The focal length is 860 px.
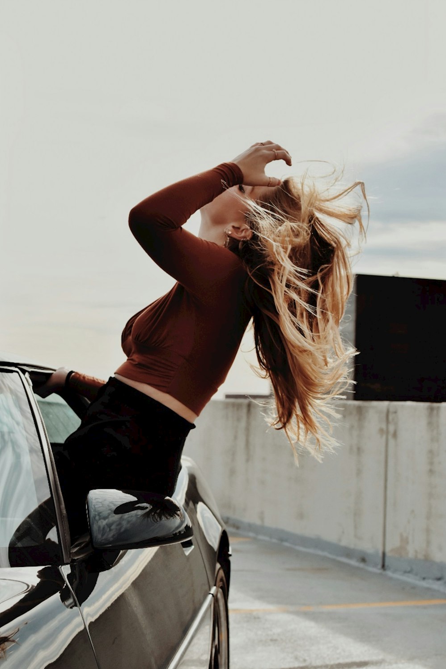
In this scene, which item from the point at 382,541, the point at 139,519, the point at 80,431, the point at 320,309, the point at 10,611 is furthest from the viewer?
the point at 382,541

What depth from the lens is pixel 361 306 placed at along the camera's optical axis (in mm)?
13148

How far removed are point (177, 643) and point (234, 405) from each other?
28.2ft

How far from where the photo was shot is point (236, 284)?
8.81 ft

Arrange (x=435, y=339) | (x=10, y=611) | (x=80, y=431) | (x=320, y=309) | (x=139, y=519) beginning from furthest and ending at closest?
1. (x=435, y=339)
2. (x=320, y=309)
3. (x=80, y=431)
4. (x=139, y=519)
5. (x=10, y=611)

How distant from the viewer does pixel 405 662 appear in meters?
5.11

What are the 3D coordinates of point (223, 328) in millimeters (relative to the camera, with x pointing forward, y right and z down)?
(2650, 1, -19)

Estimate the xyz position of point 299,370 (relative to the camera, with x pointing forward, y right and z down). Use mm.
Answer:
(2908, 259, 121)

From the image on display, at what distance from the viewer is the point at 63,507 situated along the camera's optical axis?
211 cm

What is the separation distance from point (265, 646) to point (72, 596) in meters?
3.82

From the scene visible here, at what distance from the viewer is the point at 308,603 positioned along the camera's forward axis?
6.64 meters

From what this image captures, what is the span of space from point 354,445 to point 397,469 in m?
0.68

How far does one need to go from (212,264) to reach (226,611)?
5.91ft

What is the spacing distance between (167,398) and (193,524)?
0.95 m

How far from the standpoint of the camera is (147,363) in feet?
8.48

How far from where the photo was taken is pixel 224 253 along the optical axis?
270 centimetres

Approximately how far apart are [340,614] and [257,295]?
4280 millimetres

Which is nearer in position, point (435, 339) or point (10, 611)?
point (10, 611)

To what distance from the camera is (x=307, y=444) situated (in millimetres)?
3338

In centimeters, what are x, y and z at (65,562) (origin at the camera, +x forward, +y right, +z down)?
(197, -36, 52)

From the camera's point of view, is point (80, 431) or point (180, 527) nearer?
point (180, 527)

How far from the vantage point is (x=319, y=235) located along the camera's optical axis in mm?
3084

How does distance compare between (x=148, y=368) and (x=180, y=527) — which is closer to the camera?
(x=180, y=527)
